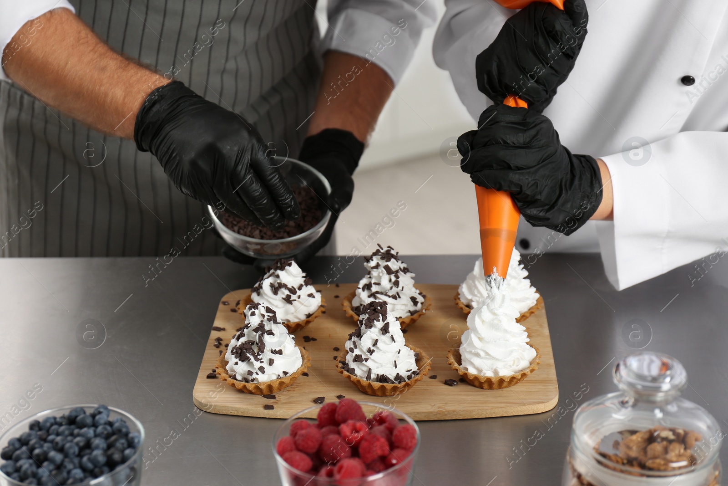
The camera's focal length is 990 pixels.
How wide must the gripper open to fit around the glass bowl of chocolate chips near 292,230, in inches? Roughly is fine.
4 inches.
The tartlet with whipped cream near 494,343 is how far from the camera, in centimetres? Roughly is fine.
83 centimetres.
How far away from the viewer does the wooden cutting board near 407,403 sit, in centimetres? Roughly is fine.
81 centimetres.
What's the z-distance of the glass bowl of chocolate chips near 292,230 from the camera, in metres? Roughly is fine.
0.96 metres.
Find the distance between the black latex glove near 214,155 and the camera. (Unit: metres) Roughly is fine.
0.87 metres.
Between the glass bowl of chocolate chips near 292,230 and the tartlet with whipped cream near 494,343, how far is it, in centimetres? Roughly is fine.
24 centimetres.
